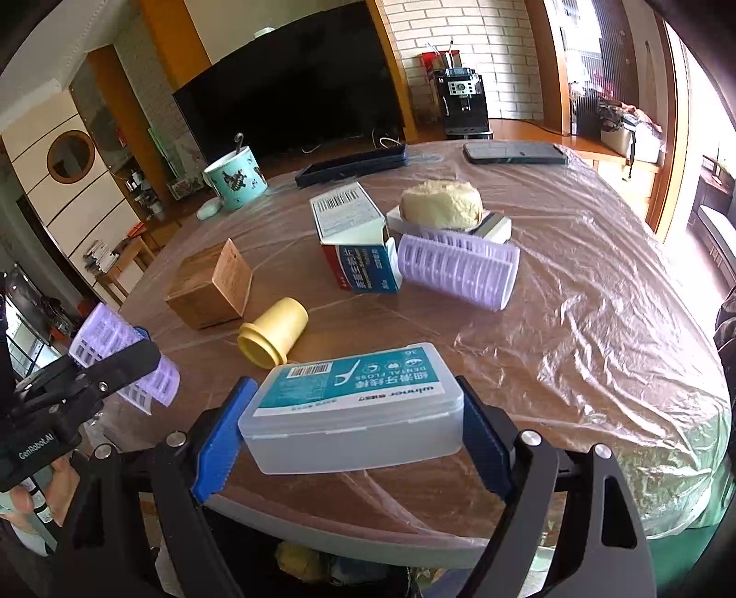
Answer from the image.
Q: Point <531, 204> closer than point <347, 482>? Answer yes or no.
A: No
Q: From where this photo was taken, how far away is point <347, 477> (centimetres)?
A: Around 12.3 cm
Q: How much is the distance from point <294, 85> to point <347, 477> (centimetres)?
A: Around 157.6 cm
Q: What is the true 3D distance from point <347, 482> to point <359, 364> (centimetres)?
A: Around 6.2 cm
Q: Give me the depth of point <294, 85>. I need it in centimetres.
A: Around 107.9 cm
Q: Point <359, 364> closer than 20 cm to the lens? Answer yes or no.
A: Yes
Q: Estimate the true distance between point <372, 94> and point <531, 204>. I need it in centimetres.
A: Around 127.2 cm
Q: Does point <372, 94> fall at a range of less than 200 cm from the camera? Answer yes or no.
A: Yes
